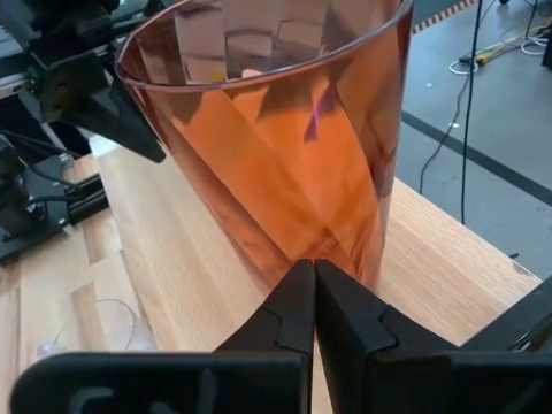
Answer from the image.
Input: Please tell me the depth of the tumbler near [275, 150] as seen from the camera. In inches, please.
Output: 4.0 in from the camera.
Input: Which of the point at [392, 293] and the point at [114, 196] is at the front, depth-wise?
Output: The point at [392, 293] sits closer.
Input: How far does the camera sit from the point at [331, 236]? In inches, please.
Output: It's about 5.2 in away.
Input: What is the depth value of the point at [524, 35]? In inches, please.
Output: About 88.9 in.
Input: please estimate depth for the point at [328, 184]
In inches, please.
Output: Close to 4.5 in.
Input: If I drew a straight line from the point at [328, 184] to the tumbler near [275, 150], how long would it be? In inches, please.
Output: I get 0.9 in.
